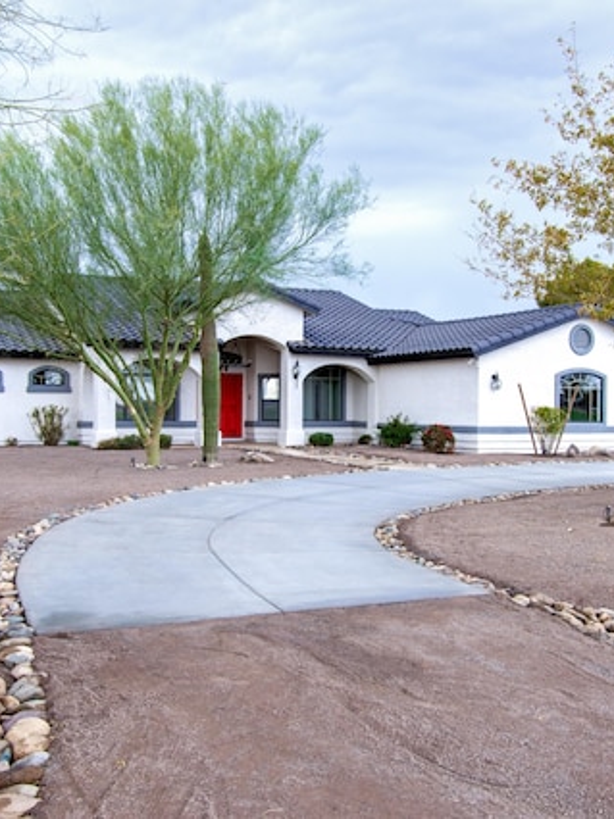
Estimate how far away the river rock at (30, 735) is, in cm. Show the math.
Edges: (4, 737), (49, 737)
Physical size ≈ 21.5 cm
Apparent size = 49 − 4 = 45 px
Focal length ≈ 870 px
Depth = focal length × physical size / apparent size = 870 × 21.5 / 45 = 415.7 cm
